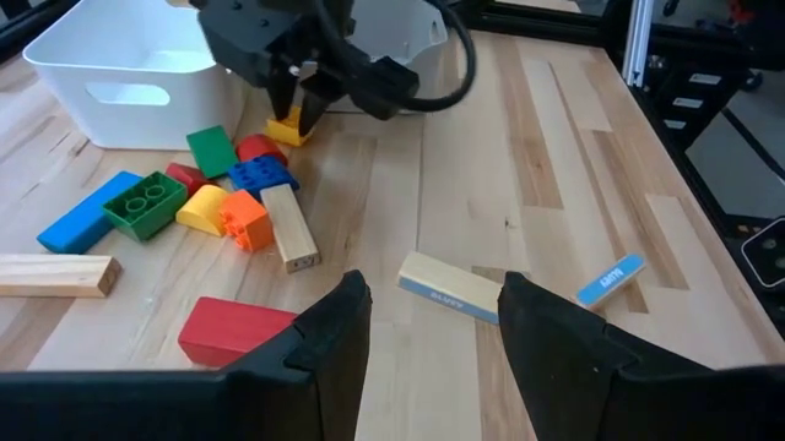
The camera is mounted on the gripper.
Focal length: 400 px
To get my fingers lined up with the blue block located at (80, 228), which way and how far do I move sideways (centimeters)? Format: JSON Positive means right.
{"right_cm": -23.0}
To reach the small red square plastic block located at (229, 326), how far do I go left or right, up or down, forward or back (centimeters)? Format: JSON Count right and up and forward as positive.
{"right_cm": -10.4, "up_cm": -7.5, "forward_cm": 9.3}
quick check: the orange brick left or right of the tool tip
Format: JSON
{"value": "left"}
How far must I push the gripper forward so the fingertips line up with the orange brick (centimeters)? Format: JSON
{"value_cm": 16.6}
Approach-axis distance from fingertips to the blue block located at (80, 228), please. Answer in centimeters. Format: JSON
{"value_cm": 15.8}
